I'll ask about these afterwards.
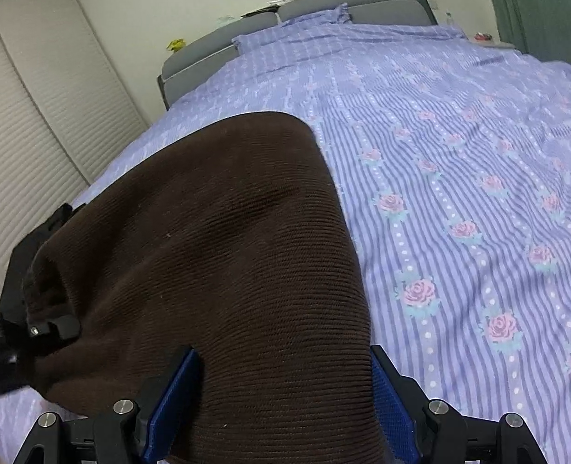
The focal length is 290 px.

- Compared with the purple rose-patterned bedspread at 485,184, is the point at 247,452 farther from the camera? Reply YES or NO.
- NO
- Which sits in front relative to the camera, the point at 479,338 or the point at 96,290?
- That's the point at 479,338.
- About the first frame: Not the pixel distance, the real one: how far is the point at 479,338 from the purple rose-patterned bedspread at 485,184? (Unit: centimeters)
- It's about 14.4 cm.
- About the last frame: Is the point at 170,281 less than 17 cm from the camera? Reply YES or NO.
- YES
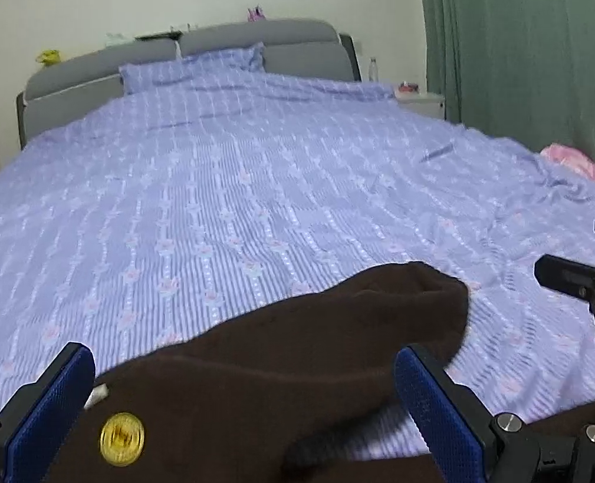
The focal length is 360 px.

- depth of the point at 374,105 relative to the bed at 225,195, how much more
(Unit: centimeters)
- Close to 73.5 cm.
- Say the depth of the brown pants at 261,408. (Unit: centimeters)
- It's 24.8 cm away.
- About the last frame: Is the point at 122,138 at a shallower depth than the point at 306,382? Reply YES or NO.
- NO
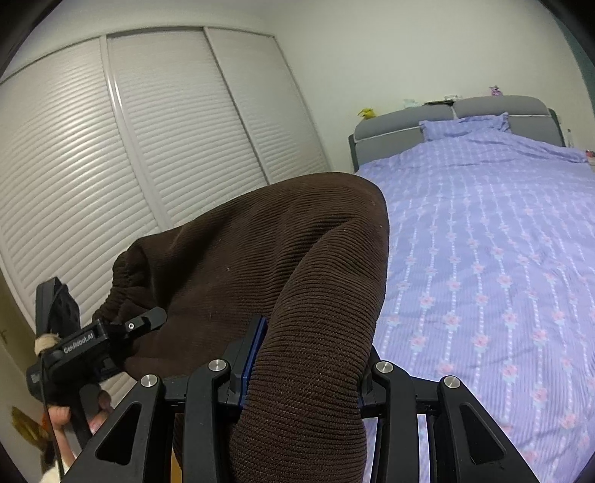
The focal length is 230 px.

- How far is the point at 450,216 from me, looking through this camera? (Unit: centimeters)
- About 53.3 cm.
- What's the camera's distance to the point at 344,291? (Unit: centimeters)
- Roughly 8.5 cm from the viewpoint.
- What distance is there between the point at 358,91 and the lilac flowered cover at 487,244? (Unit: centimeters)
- Around 202.1 cm, point to point.
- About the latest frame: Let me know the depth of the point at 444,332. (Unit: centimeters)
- 26.6 cm from the camera.
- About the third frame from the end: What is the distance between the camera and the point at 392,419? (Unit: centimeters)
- It's 6.9 cm away.
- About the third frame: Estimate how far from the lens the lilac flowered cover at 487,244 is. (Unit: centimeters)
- That's 37.4 cm.
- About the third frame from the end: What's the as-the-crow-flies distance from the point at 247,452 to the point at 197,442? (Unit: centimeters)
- I get 2.0 cm.
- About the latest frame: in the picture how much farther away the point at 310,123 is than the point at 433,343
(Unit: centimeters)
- Estimated 195.9 cm.
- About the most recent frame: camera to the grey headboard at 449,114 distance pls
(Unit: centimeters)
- 130.8 cm from the camera.
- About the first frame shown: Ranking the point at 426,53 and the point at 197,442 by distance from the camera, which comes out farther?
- That would be the point at 426,53.
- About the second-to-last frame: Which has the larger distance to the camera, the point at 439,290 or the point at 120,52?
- I'd go with the point at 120,52.
